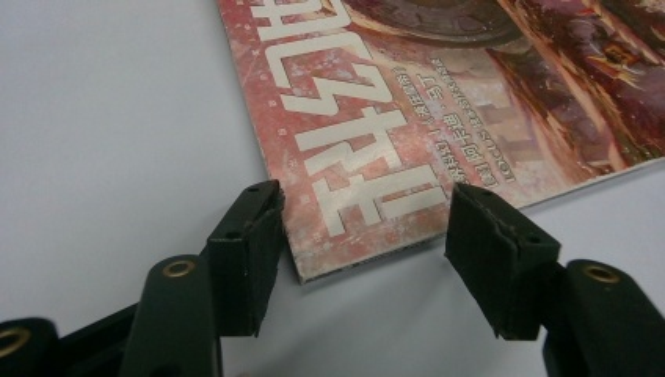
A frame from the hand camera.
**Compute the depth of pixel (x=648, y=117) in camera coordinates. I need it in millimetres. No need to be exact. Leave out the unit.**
137

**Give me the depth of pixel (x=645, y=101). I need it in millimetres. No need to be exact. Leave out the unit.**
141

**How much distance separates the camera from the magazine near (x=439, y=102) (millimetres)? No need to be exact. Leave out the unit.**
121

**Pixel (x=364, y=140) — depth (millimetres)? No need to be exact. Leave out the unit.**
109

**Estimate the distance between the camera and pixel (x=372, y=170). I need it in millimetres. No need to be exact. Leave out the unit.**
104

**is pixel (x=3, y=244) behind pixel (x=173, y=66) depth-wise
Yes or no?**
No.

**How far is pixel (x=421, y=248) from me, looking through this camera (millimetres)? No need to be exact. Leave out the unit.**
102

